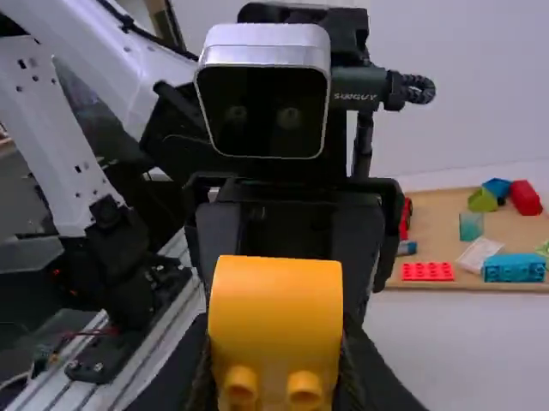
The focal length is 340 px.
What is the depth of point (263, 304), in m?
0.081
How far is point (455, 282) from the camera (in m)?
0.421
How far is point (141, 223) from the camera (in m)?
0.415
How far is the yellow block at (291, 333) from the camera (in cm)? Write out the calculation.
Actual span ≈ 3.1 cm
Edges: (208, 333), (342, 333)
Span in pixels = 342 − 208 = 134 px
Depth = focal length × actual span ÷ span in pixels = 340 × 3.1 ÷ 134 = 7.9 cm
